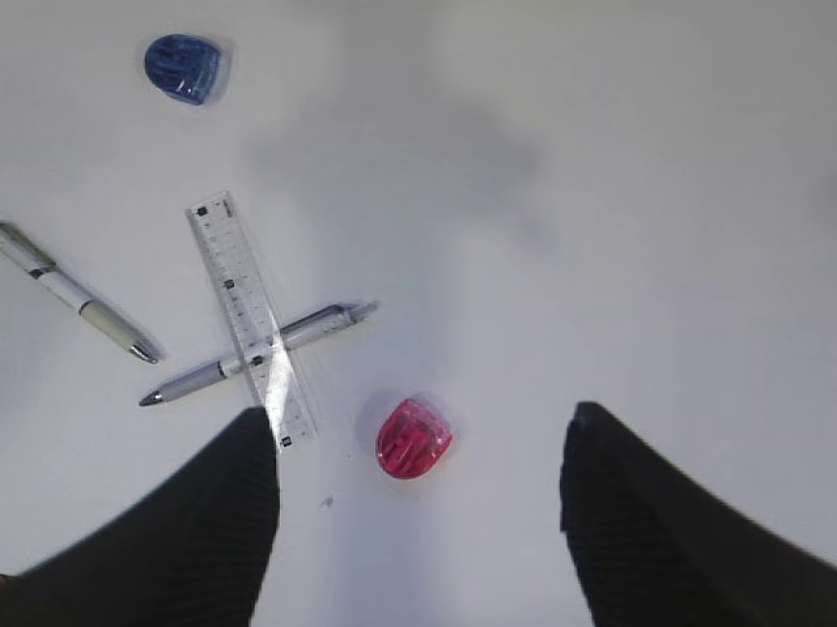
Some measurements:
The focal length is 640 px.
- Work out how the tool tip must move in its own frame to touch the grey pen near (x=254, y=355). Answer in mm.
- Measured from the fingertips in the gripper frame, the grey pen near (x=254, y=355) lies 91 mm to the left, 121 mm down and 234 mm forward.
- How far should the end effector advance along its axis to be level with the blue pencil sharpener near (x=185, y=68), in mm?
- Still 311 mm.
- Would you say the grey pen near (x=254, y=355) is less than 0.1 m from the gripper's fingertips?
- No.
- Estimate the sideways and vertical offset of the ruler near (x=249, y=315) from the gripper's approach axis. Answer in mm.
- In the gripper frame, pointing the fingers straight at the ruler near (x=249, y=315) calls for a shift of 95 mm to the left and 102 mm down.
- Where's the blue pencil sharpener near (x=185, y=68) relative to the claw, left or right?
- I'm going with left.
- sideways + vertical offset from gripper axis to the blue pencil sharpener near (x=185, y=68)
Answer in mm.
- Shift 132 mm to the left and 33 mm up.
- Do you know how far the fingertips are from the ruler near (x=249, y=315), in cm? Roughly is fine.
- roughly 28 cm
